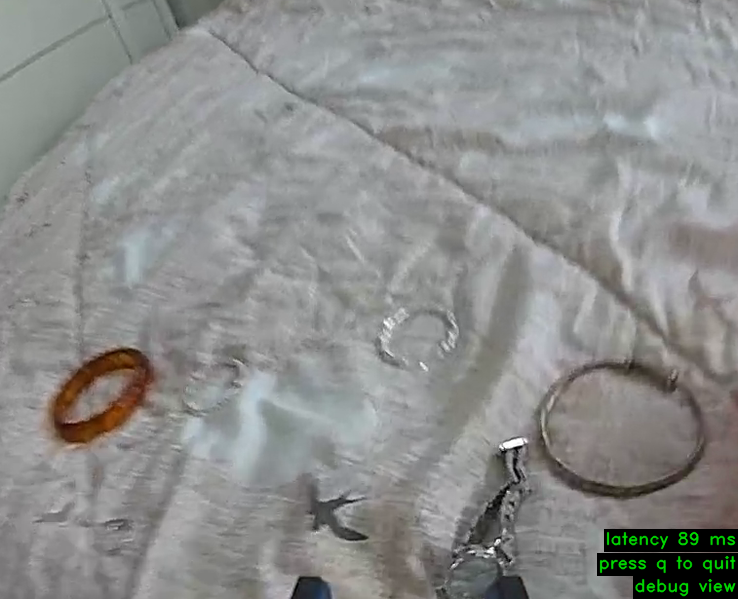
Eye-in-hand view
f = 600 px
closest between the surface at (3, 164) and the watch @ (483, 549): watch @ (483, 549)
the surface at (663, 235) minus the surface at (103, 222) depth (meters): -0.288
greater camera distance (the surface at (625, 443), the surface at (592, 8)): surface at (592, 8)
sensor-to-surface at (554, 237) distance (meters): 0.324
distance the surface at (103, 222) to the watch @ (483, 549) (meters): 0.536
